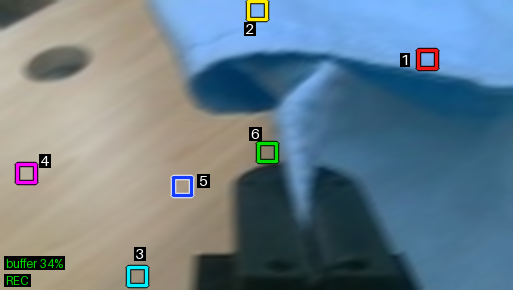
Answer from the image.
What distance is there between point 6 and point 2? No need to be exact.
28 cm.

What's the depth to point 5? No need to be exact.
38 cm.

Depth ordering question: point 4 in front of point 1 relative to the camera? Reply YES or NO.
NO.

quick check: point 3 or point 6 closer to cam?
Point 3.

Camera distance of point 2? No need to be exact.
12 cm.

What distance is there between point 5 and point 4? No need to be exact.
10 cm.

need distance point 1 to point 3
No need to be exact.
24 cm.

